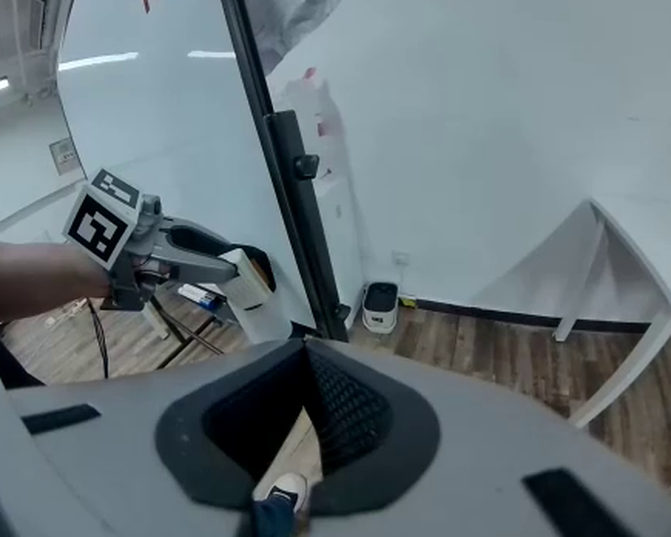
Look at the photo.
<question>Say which is nearer to the lens: point [364, 195] or point [179, 226]. Tell me briefly.</question>
<answer>Point [179, 226] is nearer the lens.</answer>
<question>Which one is farther, camera-wise: point [187, 273] or point [256, 96]? Tell me briefly.</question>
<answer>Farther: point [187, 273]</answer>
<question>depth check: point [341, 131] beyond point [110, 366]? Return a boolean.</question>
<answer>false</answer>
<question>Say the depth of point [489, 82]. I need it in mm. A rough figure will do. Tell me briefly.</question>
<answer>It's 642mm away.</answer>
